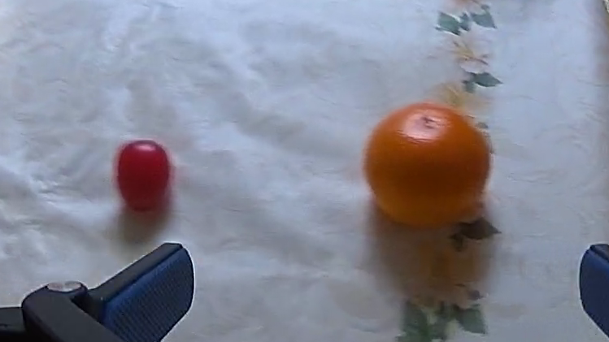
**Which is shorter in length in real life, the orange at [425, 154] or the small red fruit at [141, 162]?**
the small red fruit

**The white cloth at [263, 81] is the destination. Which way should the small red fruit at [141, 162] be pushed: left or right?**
right

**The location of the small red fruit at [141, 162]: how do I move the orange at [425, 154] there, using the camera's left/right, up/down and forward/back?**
left by 12.9cm, then down by 0.6cm, then forward by 1.4cm

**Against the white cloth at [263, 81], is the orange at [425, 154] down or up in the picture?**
down

